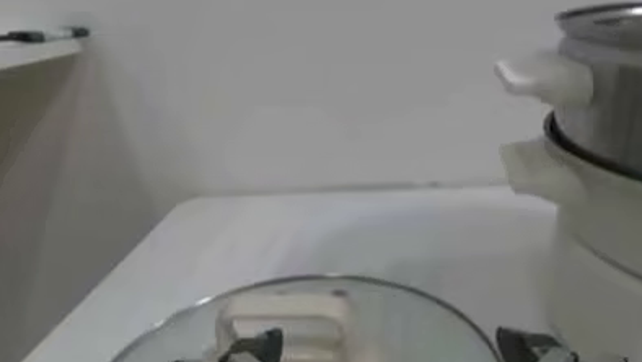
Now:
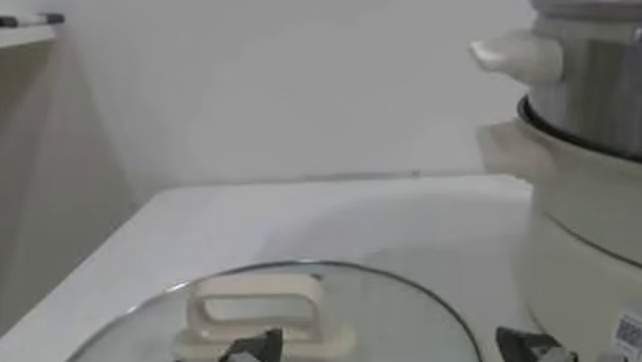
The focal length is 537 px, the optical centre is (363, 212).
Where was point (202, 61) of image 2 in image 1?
[224, 73]
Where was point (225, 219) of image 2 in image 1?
[247, 230]
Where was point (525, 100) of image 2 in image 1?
[552, 118]
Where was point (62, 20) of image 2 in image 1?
[87, 33]
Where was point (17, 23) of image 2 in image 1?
[44, 38]
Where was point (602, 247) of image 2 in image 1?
[631, 271]
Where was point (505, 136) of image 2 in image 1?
[532, 156]
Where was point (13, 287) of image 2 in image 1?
[37, 295]
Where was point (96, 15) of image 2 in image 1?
[120, 28]
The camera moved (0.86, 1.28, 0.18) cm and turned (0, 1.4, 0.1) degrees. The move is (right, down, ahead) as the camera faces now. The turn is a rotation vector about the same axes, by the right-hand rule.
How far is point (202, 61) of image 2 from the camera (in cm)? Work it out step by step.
Match in image 1: (224, 73)
Lens distortion: small
With the camera's turn undone = (224, 73) rotated by (0, -1.4, -0.1) degrees = (210, 72)
Parallax in y = 72 - 61 = 11 px
Pixels from centre = 72 - 212 = -140 px
Depth = (focal length * move down - pixels from centre * move ahead) / parallax = (537 * 1.28 - (-140) * 0.18) / 11 = (687.36 - (-25.2)) / 11 = 712.56 / 11 = 64.8 cm
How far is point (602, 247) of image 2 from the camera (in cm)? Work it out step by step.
Match in image 1: (631, 271)
Lens distortion: small
With the camera's turn undone = (631, 271) rotated by (0, -1.4, -0.1) degrees = (615, 270)
Parallax in y = 270 - 247 = 23 px
Pixels from centre = 270 - 212 = 58 px
Depth = (focal length * move down - pixels from centre * move ahead) / parallax = (537 * 1.28 - 58 * 0.18) / 23 = (687.36 - 10.44) / 23 = 676.92 / 23 = 29.4 cm
